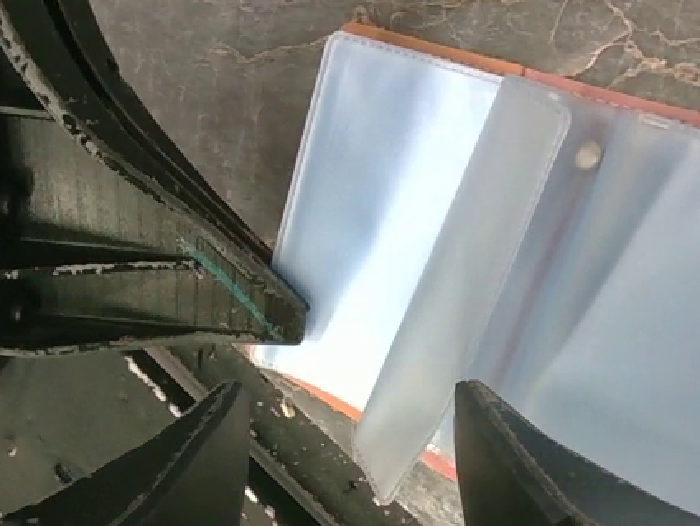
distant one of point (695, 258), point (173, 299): point (173, 299)
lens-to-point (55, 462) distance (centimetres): 29.2
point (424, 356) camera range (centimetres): 18.0
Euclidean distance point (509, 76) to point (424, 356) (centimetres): 7.1
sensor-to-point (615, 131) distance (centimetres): 15.8
